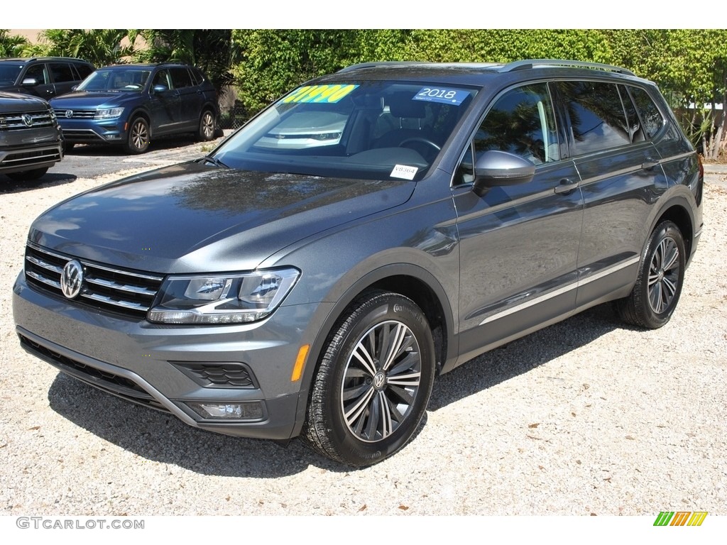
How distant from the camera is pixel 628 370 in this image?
212 inches

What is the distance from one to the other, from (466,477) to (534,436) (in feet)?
2.02

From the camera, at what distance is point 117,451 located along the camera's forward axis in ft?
13.5

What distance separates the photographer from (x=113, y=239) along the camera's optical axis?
146 inches

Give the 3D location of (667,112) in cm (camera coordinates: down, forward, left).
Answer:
(-118, 618, -224)

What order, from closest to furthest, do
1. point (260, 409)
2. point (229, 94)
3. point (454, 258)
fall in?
1. point (260, 409)
2. point (454, 258)
3. point (229, 94)

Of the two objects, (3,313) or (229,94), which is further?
(229,94)

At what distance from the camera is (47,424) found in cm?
437

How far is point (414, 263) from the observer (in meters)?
3.94

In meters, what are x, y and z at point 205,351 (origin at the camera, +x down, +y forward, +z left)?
(0.32, 3.39, 0.64)

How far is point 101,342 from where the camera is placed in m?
3.58

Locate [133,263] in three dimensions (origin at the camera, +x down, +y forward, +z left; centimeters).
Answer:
(-4, 354, 98)

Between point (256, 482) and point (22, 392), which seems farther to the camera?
point (22, 392)

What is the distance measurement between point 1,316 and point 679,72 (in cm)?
1092

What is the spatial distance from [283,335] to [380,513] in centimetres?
93

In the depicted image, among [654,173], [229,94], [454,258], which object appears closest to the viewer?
[454,258]

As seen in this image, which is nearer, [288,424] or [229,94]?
[288,424]

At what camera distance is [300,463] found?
4.09 metres

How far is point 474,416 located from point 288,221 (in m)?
1.68

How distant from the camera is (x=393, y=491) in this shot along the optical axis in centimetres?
384

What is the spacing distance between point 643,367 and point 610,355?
0.27m

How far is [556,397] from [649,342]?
135cm

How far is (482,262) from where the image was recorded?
432 centimetres
